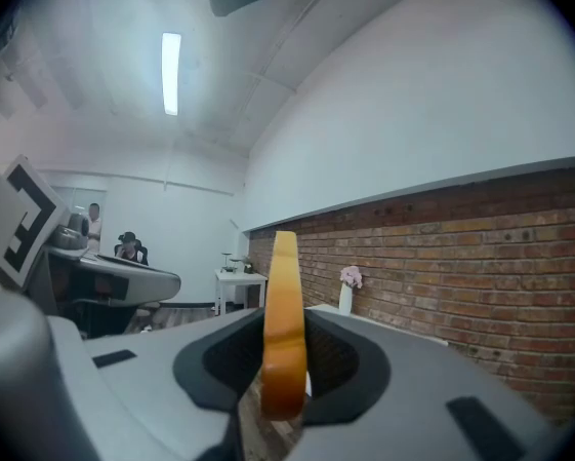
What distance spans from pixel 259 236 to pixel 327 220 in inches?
55.15

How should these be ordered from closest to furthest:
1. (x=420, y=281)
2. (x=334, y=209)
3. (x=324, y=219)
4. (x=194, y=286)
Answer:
(x=420, y=281)
(x=334, y=209)
(x=324, y=219)
(x=194, y=286)

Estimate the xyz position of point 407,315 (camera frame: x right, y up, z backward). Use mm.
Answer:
(594, -417, -590)

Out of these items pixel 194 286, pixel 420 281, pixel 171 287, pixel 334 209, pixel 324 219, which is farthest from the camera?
pixel 194 286

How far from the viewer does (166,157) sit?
7.178 ft

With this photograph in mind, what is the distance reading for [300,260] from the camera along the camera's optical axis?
1.411 metres

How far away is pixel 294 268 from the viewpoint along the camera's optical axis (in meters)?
0.111

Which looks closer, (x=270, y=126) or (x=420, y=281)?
(x=420, y=281)

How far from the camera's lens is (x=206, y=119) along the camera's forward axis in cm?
207.7

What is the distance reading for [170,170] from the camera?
87.92 inches

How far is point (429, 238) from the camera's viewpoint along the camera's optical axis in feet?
1.879

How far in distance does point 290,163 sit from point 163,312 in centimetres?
274.7

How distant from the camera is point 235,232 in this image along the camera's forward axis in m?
2.773

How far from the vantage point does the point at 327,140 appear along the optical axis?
1.049 meters

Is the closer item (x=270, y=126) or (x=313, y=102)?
(x=313, y=102)

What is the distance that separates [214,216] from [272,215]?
4.747ft

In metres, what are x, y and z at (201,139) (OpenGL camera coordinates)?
(-1.641, 1.755, -2.515)

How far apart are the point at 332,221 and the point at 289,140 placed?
41.47 inches

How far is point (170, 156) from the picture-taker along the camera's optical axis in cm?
222.7

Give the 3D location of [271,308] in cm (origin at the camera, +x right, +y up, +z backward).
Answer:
(-1.1, -5.1, -9.4)

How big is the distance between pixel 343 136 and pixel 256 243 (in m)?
1.946

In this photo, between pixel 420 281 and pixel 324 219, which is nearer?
pixel 420 281

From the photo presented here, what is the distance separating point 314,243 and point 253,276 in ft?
3.607
